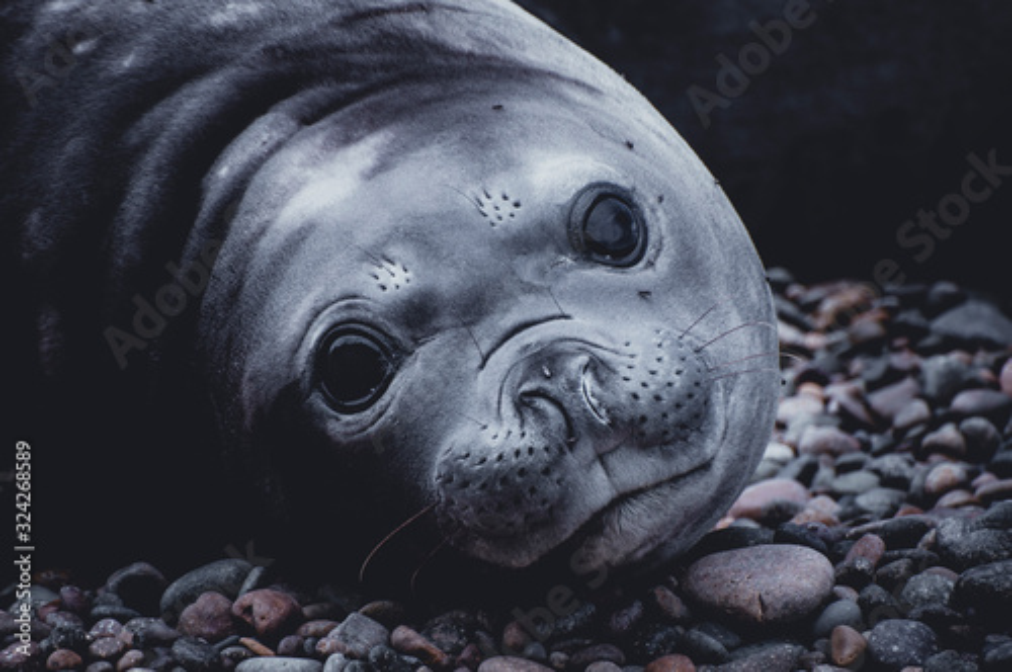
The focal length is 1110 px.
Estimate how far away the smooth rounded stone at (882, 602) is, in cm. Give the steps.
Edges: (871, 583), (885, 619)
Real span ≈ 9.6 cm
Span in pixels = √((885 − 871)² + (619 − 583)²) = 39 px
Distance from the camera = focal length × real span / span in pixels = 1110 × 9.6 / 39 = 273.2 cm
